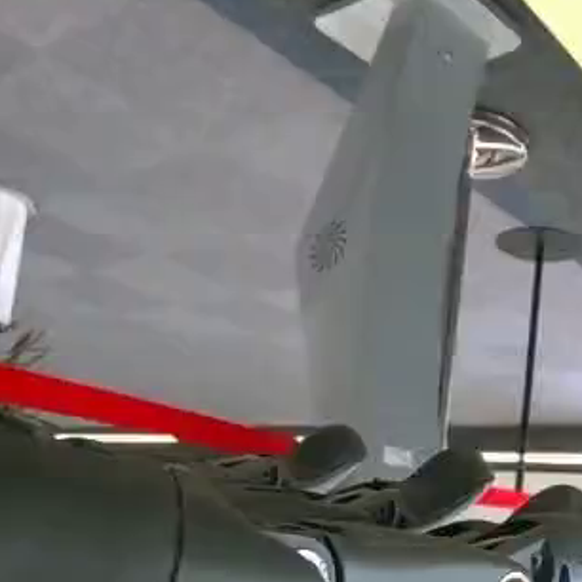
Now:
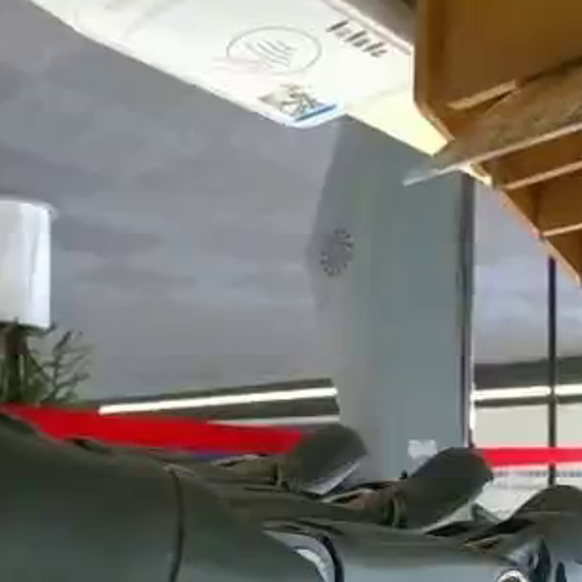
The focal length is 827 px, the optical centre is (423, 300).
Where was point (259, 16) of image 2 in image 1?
out of view
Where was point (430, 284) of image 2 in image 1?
[422, 293]
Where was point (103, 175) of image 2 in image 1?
[90, 171]
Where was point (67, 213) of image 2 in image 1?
[44, 211]
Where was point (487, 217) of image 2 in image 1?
[473, 262]
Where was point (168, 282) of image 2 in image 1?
[139, 298]
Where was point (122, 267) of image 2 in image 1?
[94, 276]
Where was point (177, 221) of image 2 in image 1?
[159, 231]
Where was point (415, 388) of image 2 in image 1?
[396, 396]
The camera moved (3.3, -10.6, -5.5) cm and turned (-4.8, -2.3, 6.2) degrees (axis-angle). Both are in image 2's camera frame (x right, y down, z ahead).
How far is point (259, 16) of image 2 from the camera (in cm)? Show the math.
Same point in image 1: out of view, so can't triangulate
Depth ≈ 24.5 cm
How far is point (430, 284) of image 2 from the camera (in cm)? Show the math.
Same point in image 1: (422, 293)
Lens distortion: small
Without the rotation = (422, 293) rotated by (4.8, 2.3, -6.2) degrees = (451, 222)
Disparity in y = 222 − 284 = -62 px
Pixels from centre = 222 − 300 = -78 px
Depth = (focal length × move down − pixels from centre × move ahead) / disparity = (827 × (-10.6) − (-78) × (-5.5)) / (-62) = (-8766.2 − 429) / (-62) = -9195.2 / (-62) = 148.3 cm
